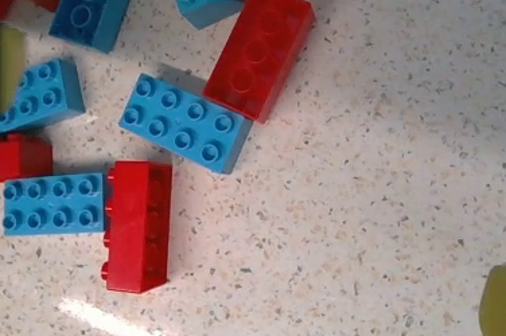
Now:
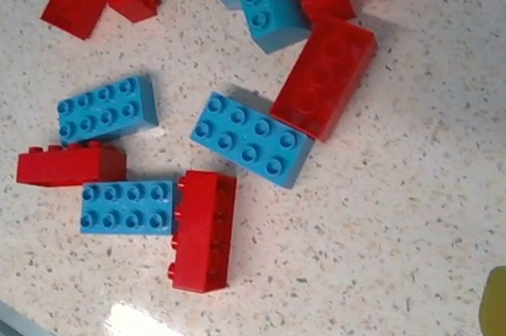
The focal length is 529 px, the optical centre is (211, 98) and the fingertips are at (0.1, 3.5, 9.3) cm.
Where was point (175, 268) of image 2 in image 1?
[109, 267]
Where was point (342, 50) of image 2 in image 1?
[278, 22]
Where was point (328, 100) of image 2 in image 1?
[265, 78]
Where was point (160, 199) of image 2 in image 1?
[90, 193]
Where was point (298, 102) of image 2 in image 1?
[233, 81]
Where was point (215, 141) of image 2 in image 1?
[146, 128]
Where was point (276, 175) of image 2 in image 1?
[213, 161]
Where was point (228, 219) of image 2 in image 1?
[164, 210]
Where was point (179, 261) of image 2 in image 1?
[113, 259]
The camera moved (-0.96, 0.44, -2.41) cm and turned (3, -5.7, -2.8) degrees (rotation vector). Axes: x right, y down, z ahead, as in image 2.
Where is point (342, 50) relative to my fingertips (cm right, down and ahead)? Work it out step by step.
Match in image 1: (278, 22)
Lens distortion: small
Without the rotation = (278, 22) rotated by (-3, 5.7, 2.8) degrees = (335, 54)
Shift in x = 335 - 342 = -7 px, too small to triangulate
Depth ~ 28.3 cm
Right of the camera = (x - centre x) * depth / focal length = (342 - 211) * 28.3 / 529 = 7.0 cm
Down from the camera = (y - centre y) * depth / focal length = (50 - 98) * 28.3 / 529 = -2.6 cm
From the fingertips = (right, down, depth) - fingertips = (7.0, -2.6, 28.3) - (0.1, 3.5, 9.3) = (6.9, -6.1, 19.0) cm
Between the fingers? no
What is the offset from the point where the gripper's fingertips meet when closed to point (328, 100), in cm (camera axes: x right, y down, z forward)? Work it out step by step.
Match in image 1: (265, 78)
Lens distortion: small, but the shift is too small to rely on once the turn is undone
Depth ~ 28.0 cm
Right of the camera = (x - centre x) * depth / focal length = (328 - 211) * 28.0 / 529 = 6.2 cm
Down from the camera = (y - centre y) * depth / focal length = (100 - 98) * 28.0 / 529 = 0.1 cm
From the fingertips = (right, down, depth) - fingertips = (6.2, 0.1, 28.0) - (0.1, 3.5, 9.3) = (6.1, -3.4, 18.7) cm
Between the fingers? no
